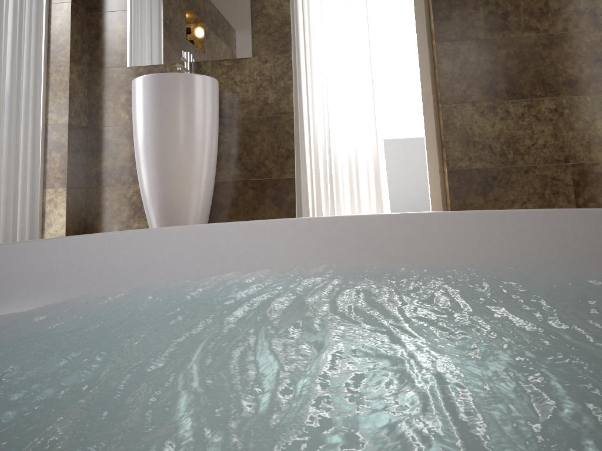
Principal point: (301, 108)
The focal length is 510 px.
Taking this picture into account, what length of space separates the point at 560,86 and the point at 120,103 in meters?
2.50

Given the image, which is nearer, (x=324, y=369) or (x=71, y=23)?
(x=324, y=369)

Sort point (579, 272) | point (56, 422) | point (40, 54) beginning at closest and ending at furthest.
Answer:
1. point (56, 422)
2. point (579, 272)
3. point (40, 54)

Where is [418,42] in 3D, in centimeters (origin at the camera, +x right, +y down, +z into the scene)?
(69, -39, 298)

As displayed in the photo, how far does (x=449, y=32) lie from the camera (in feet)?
9.39

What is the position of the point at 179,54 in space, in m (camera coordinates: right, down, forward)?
(-0.72, -0.32, 3.03)

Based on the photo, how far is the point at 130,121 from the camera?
301 centimetres

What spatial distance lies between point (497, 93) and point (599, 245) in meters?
1.70

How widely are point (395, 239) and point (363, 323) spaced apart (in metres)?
0.63

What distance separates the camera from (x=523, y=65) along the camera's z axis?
2786 mm

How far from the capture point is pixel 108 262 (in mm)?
1160

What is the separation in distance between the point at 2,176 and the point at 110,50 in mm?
1077

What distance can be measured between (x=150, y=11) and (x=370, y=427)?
2.94m

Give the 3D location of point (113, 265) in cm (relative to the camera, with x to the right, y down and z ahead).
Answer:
(-43, 36, 116)

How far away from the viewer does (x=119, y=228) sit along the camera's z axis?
2.92m

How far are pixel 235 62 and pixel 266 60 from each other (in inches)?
7.3

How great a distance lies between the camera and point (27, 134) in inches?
94.9

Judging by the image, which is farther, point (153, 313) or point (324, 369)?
point (153, 313)

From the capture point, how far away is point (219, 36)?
3.02 meters

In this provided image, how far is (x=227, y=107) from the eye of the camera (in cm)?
295

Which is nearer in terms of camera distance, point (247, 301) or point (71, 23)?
point (247, 301)

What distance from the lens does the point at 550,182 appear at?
2679 millimetres

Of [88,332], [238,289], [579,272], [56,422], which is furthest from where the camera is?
[579,272]
